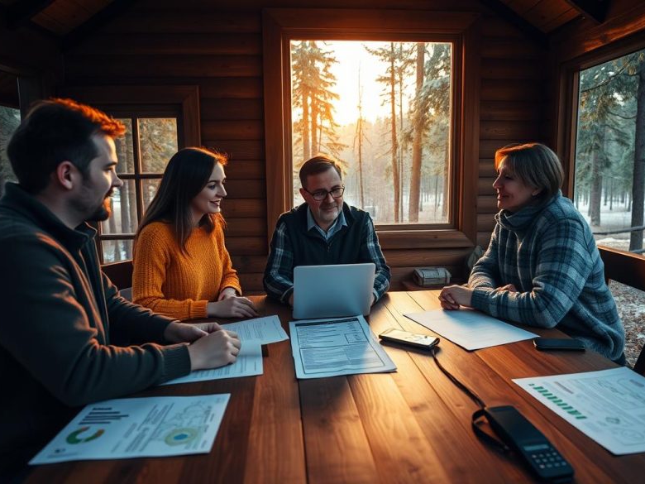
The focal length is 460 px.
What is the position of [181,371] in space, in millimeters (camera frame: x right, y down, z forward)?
(-334, 309, 1110)

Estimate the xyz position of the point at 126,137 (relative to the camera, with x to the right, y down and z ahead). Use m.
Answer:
(-1.44, -0.77, 3.45)

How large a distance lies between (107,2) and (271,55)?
3.67 feet

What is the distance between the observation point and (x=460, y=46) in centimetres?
338

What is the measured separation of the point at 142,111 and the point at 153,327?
8.02ft

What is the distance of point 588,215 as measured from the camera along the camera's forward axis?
7217 mm

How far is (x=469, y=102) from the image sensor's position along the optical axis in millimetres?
3385

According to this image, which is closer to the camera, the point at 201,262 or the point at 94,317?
the point at 94,317

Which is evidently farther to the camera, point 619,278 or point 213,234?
point 213,234

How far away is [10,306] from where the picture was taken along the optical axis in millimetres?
919

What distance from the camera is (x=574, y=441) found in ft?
2.65

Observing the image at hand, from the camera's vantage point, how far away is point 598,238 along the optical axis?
676 cm

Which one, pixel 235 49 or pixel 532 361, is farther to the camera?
pixel 235 49

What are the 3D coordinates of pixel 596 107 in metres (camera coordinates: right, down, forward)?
(3.13, -1.53, 5.06)

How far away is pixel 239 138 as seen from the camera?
3.37m

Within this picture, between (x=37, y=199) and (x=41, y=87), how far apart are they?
2529 millimetres

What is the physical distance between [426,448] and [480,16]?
336 cm

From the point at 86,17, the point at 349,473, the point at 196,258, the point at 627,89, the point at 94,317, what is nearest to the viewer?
the point at 349,473

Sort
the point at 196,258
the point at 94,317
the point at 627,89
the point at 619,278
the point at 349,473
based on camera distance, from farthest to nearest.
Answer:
the point at 627,89 → the point at 196,258 → the point at 619,278 → the point at 94,317 → the point at 349,473

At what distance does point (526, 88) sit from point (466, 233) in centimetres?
120

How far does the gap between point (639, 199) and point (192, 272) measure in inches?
247

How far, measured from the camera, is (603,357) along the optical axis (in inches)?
46.9

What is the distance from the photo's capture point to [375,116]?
362cm
